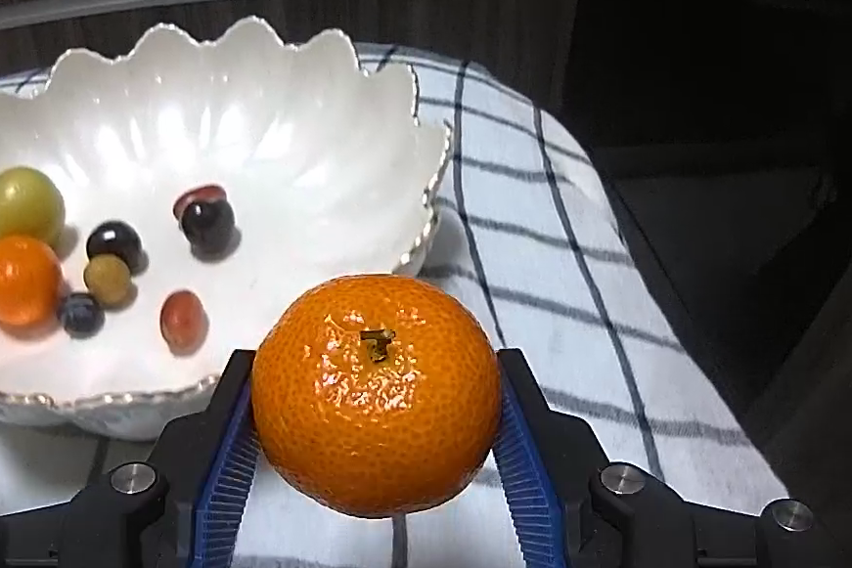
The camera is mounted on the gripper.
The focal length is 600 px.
**Question:** Check this for me: is the tangerine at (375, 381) narrower than 6 cm? True or false?
**Answer:** true

**Question:** The yellow-green fruit at (22, 200) is fixed in place; which horizontal direction should the tangerine be shifted to reach it?
**Answer:** left

**Question:** In the photo, compared with the tangerine, is the yellow-green fruit at (22, 200) down or up?
**Answer:** up

**Question:** Which way does the yellow-green fruit at (22, 200) need to move relative to the camera to reach the tangerine, farther or closer?
**Answer:** closer

